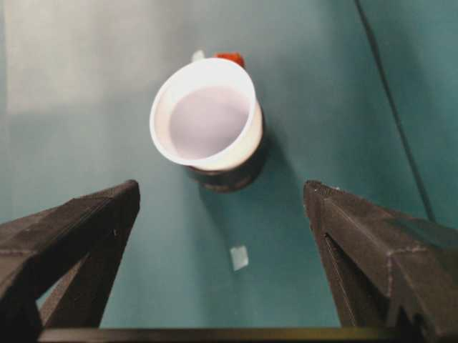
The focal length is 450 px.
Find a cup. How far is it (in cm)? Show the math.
Pixel: (207, 121)
Endpoints: (187, 65), (228, 191)
Apparent size = sqrt((228 - 187)^2 + (191 - 65)^2) = 133 px
Physical size ≈ 10.5 cm
Distance = focal length * physical size / apparent size = 450 * 10.5 / 133 = 35.5 cm
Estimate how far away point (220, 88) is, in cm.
32.8
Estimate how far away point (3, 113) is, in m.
0.422
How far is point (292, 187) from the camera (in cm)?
36.9
